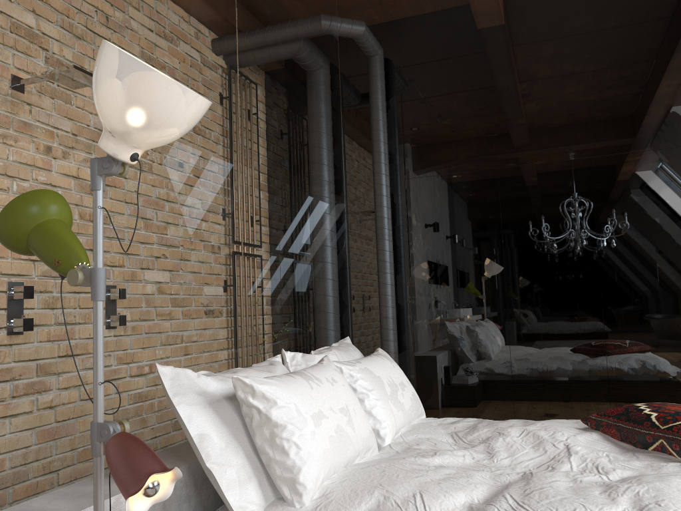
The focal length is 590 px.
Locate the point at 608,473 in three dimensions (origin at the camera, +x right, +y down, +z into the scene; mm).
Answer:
(893, 726, 1967)

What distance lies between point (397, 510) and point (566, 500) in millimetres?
469

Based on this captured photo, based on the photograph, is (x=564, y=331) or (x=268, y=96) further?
(x=564, y=331)

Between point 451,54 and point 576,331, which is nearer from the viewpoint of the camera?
point 576,331

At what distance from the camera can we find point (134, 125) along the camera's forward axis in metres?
1.26

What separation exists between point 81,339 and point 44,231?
1.60 feet

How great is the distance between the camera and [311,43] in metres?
3.66

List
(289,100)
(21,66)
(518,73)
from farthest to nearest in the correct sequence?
(518,73) > (289,100) > (21,66)

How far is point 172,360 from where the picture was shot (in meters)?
2.15

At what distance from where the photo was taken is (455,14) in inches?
188

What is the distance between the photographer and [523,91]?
4548 millimetres

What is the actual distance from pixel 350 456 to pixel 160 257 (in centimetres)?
96

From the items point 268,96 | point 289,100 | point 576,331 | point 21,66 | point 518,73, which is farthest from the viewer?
point 518,73

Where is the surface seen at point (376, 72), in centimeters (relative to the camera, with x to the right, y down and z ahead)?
(28, -147, 472)

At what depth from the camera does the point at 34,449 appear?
1573mm

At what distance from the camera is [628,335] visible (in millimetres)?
4172

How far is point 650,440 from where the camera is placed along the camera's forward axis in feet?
7.25

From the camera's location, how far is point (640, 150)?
4.23 metres

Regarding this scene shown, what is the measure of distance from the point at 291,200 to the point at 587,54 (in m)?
2.70

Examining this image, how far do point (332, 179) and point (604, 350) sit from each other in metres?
2.30

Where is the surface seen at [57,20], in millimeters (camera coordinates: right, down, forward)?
(-840, -696, 1750)

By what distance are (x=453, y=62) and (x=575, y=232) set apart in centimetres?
166
